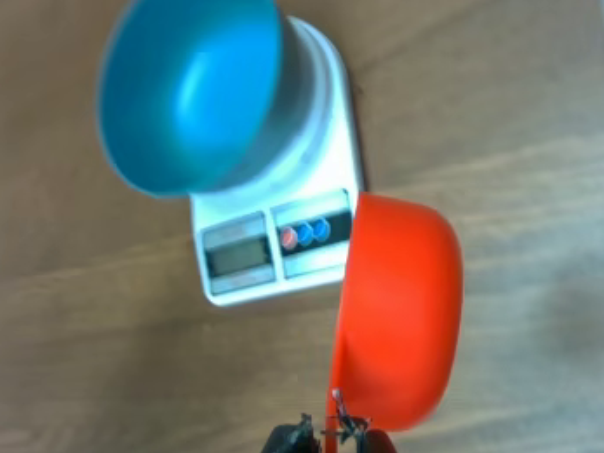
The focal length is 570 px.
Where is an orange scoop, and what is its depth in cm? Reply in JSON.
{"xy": [401, 290], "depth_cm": 12.3}
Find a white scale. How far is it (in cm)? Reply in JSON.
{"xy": [274, 222], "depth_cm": 43.2}
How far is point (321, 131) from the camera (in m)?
0.413
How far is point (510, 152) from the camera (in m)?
0.371
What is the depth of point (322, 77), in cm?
41.0
